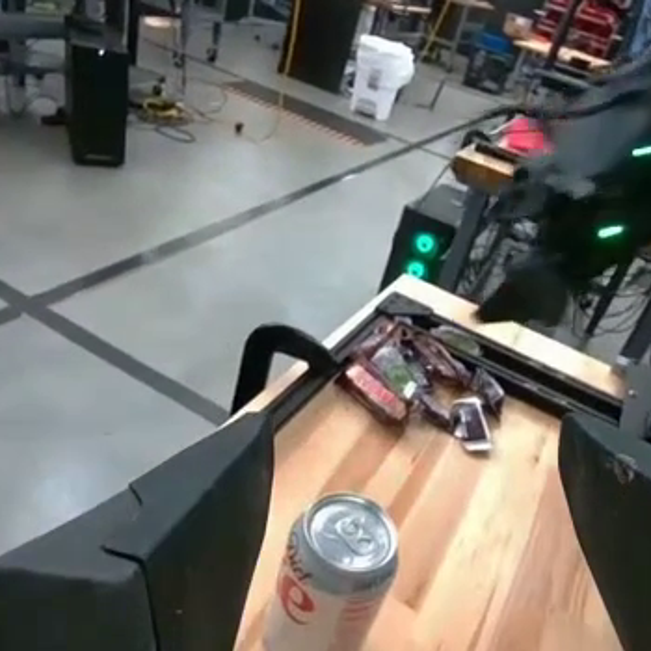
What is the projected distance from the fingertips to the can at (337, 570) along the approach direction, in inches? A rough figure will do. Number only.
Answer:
6
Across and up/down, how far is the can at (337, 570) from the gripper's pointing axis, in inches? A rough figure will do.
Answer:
left: 1 and down: 7
